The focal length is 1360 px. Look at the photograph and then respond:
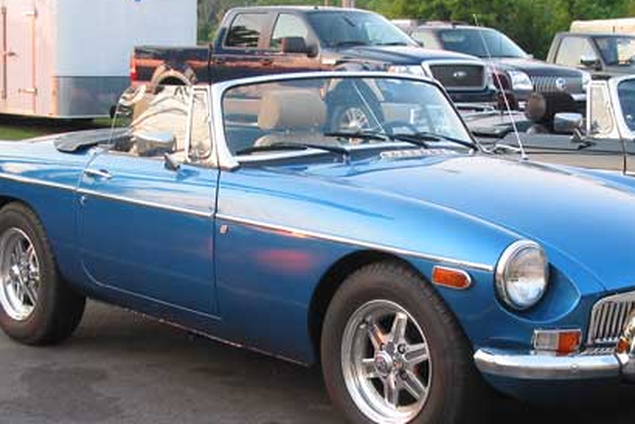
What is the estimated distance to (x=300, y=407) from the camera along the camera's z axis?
589 centimetres

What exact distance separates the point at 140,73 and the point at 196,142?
12.6m

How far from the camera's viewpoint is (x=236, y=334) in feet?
19.1

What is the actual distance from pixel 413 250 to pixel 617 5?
37411 mm

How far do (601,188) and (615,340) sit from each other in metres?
1.10

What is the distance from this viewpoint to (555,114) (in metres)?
9.58

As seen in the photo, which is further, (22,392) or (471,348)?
(22,392)

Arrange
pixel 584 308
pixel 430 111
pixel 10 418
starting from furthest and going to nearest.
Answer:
1. pixel 430 111
2. pixel 10 418
3. pixel 584 308

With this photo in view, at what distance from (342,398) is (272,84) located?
172 cm

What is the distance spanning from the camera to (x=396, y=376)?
5.16 metres

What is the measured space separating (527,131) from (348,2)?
15042 millimetres

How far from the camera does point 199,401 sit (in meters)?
6.00

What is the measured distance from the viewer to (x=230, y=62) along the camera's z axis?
58.4 ft

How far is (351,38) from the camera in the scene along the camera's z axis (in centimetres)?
1752

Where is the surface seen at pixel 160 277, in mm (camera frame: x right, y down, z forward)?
(-699, 291, 6104)

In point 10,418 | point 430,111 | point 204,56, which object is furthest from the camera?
point 204,56

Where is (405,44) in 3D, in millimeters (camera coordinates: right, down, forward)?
(1172, -2221, 17999)

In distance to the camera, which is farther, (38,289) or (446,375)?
(38,289)

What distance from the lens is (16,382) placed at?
6.29 m

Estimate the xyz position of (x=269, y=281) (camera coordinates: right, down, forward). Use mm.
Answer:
(-195, 284, 5551)

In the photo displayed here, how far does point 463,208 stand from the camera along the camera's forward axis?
5164 mm

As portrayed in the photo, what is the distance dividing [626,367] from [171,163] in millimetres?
2387

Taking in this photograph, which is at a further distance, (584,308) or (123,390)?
(123,390)
